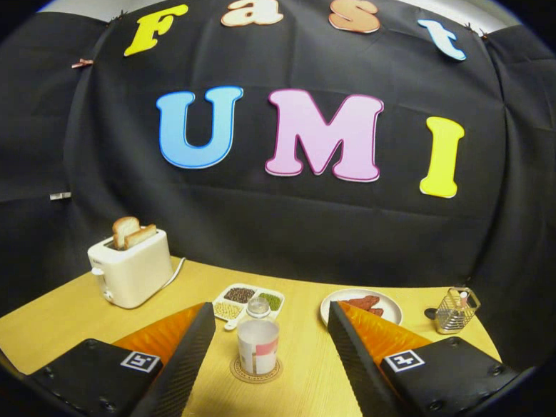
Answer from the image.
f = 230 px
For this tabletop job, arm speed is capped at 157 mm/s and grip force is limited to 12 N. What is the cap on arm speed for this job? 157 mm/s
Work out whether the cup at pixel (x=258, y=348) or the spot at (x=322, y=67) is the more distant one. The spot at (x=322, y=67).
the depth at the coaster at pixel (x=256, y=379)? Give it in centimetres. About 27.9cm.
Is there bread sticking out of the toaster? Yes, there is bread sticking out of the top of the toaster.
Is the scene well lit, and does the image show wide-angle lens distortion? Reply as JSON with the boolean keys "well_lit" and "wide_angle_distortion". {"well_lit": true, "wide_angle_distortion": true}
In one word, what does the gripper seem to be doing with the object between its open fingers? Grasping
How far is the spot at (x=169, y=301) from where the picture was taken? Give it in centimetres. About 48.5cm.
